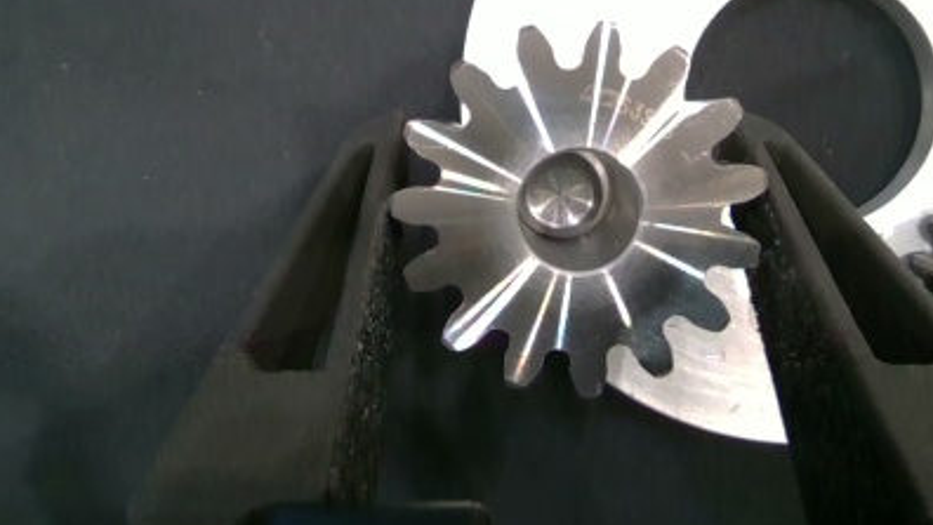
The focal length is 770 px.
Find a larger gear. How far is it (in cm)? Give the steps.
Position in the image: (583, 194)
Edges: (558, 350), (604, 26)
Size in the image = √((604 - 558)² + (350 - 26)²) = 327 px
Physical size ≈ 4.3 cm
Distance from the camera = focal length × physical size / size in the image = 770 × 4.3 / 327 = 10.1 cm
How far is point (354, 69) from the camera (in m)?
0.155
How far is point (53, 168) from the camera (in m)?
0.157
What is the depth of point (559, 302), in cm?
10.0
